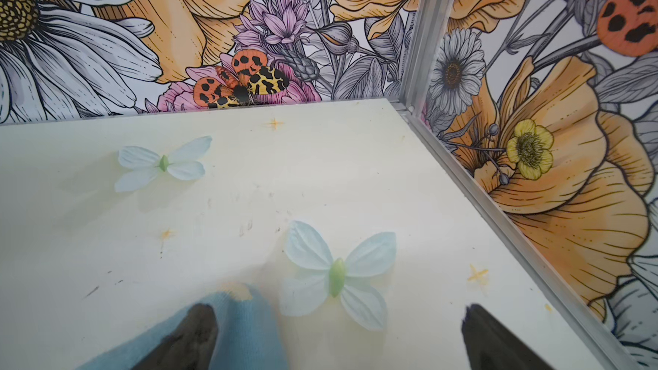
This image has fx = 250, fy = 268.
How much must you move, and which ways, to put your fingers on the blue cloth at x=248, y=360? [millimeters] No need to be exact. Don't use digits. -> left: sixty-two millimetres, down: ninety millimetres, forward: thirty-three millimetres
